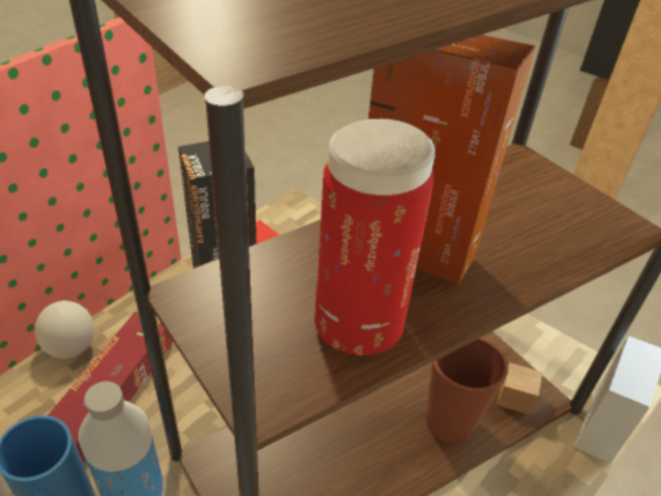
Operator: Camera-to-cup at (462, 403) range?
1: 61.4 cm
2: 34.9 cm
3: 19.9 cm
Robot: 1
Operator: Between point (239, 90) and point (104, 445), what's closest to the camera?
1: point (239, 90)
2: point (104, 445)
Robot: 1
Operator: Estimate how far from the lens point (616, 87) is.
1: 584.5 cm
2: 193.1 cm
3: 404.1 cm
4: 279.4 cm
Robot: 2
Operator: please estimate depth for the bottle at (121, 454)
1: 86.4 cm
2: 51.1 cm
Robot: 2
